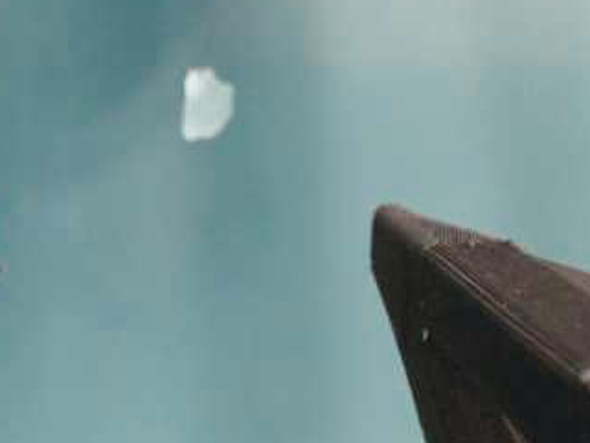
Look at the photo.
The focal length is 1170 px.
Estimate how far from the lens the scrap at pixel [208, 105] is. Measure in inches.
approx. 11.4 inches

Teleop here, how wide is the scrap at pixel [208, 105] so I can set the jaws (inches)?
approx. 0.5 inches

What's the overall length of the scrap at pixel [208, 105] (inches)?
approx. 0.8 inches

